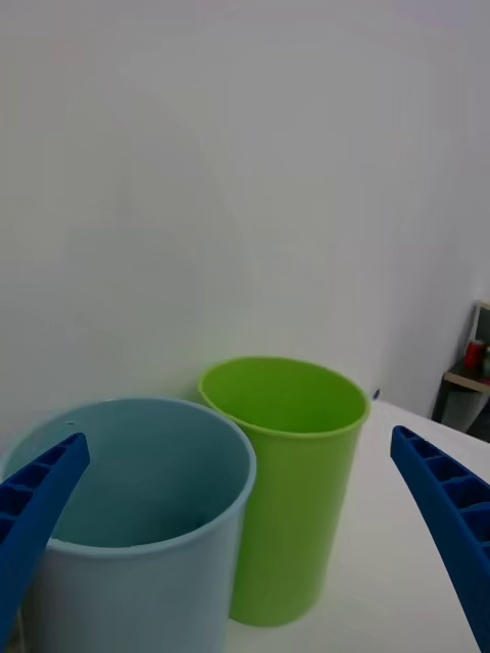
Give me the direct distance from the spot at (x=143, y=91) to the light blue bin located at (x=134, y=520). Roughly is fine. 36 cm
How far into the scene is the spot at (x=356, y=364), counting from the camera? Roughly is fine. 79 cm
Give me the range from the camera to the lime green bin located at (x=290, y=481). Roughly is fine. 33 cm
